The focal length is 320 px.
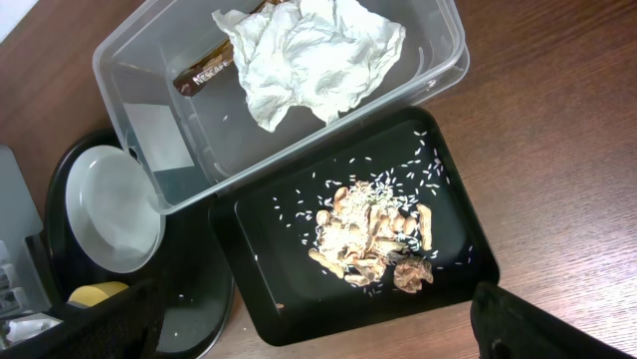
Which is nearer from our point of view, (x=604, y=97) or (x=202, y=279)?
(x=604, y=97)

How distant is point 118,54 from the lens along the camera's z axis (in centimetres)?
33.6

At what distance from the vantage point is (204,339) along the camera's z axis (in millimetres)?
454

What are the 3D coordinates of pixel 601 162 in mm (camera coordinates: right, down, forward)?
(249, -14, 279)

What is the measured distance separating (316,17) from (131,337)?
31.0cm

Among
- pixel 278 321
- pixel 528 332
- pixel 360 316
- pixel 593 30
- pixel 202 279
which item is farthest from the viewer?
pixel 202 279

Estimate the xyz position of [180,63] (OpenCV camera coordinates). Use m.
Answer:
(-0.170, -0.145, 0.405)

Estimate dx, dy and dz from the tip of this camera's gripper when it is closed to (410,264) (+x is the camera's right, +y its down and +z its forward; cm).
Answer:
(9.6, 5.2, 23.1)

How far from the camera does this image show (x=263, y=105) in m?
0.361

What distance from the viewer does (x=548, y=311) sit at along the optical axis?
1.001ft

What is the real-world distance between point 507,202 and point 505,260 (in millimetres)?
57

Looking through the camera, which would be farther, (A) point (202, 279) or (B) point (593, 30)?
(A) point (202, 279)

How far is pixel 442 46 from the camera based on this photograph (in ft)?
0.976

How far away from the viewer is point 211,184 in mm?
399

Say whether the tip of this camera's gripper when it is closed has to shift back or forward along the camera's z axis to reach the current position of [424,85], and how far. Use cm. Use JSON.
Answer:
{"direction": "forward", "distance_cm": 16.8}

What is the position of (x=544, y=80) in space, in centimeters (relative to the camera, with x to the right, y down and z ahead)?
(20.5, -8.8, 28.6)

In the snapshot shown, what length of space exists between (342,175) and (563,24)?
0.787 ft

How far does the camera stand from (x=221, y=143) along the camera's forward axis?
0.404 meters

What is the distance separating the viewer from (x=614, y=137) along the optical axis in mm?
274

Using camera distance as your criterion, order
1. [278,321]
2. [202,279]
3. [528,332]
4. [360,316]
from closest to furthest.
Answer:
1. [528,332]
2. [360,316]
3. [278,321]
4. [202,279]

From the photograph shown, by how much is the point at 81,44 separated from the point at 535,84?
1.959 ft

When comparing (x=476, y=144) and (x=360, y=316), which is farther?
(x=360, y=316)

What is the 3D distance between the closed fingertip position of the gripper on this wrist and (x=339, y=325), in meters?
0.302

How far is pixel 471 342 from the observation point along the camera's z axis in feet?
1.100

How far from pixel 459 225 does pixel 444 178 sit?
0.164ft

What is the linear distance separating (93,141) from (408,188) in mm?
443

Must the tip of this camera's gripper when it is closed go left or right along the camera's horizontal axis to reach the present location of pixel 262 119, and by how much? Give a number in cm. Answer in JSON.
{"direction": "left", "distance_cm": 6.0}
